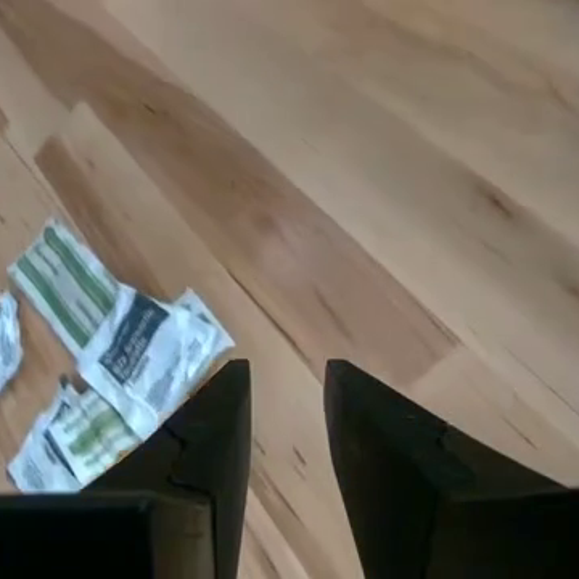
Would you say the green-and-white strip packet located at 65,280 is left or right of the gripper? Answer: left
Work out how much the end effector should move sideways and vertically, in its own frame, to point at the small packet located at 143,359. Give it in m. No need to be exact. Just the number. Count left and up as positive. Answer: [0.05, -0.05]
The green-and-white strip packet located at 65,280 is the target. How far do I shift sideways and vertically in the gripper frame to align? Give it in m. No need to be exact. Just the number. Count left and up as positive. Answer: [0.10, -0.03]
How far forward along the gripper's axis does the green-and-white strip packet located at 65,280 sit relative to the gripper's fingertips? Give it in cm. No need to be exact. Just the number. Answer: 14
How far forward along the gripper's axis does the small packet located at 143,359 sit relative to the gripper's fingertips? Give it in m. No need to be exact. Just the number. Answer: 0.10
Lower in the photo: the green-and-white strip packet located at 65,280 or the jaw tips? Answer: the jaw tips
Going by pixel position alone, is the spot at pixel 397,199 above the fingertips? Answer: yes
